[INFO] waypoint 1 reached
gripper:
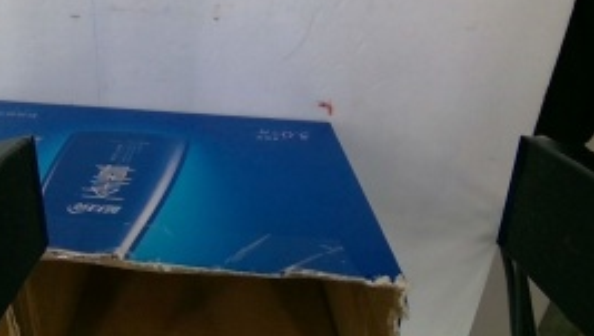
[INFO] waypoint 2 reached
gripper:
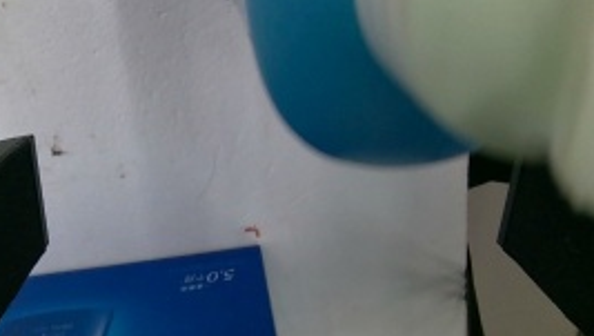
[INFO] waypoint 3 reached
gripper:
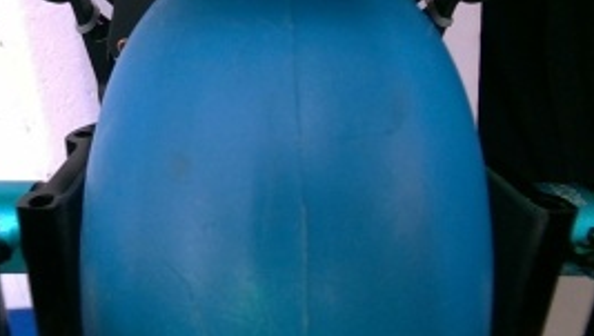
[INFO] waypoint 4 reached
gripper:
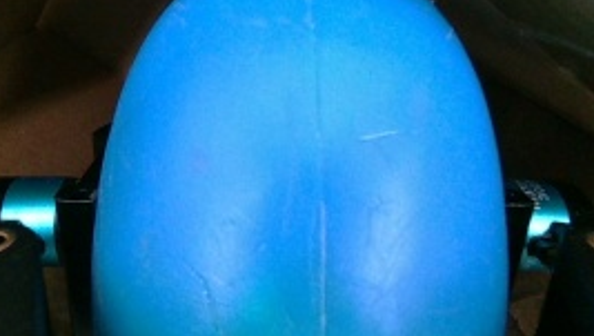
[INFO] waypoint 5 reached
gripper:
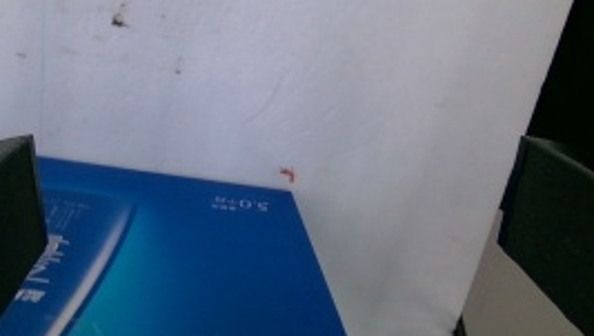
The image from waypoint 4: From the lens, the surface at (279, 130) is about 7 centimeters away.
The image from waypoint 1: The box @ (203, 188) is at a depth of 23 centimeters.
